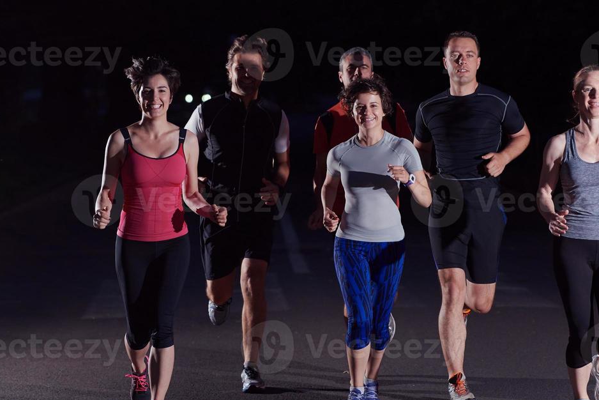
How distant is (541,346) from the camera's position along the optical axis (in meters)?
18.8

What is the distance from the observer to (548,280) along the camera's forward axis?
26090 mm

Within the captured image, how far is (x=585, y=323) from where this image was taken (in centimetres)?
1346

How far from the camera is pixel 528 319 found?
2115cm

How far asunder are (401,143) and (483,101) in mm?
979

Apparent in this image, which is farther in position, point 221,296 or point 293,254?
point 293,254

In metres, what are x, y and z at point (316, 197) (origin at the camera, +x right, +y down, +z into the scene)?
(0.11, -0.02, 15.44)

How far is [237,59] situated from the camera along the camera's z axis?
15.6 metres

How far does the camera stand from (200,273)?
1086 inches

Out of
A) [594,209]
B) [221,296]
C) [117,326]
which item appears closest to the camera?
[594,209]

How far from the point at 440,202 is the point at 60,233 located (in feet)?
74.3

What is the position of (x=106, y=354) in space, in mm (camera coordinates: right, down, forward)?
(-1483, 1184, 18560)

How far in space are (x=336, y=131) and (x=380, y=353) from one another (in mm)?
1871

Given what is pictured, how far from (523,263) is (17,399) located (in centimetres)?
1429

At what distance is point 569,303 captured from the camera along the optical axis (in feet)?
44.3

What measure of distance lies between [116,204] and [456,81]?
28575 mm

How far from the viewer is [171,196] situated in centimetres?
1354

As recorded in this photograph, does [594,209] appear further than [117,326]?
No

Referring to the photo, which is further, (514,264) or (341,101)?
(514,264)

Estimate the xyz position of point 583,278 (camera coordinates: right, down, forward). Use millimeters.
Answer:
(1580, 439, 13450)

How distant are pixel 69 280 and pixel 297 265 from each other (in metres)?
3.52

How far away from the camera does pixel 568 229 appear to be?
43.7ft

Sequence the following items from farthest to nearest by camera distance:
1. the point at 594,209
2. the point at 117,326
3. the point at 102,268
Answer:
1. the point at 102,268
2. the point at 117,326
3. the point at 594,209
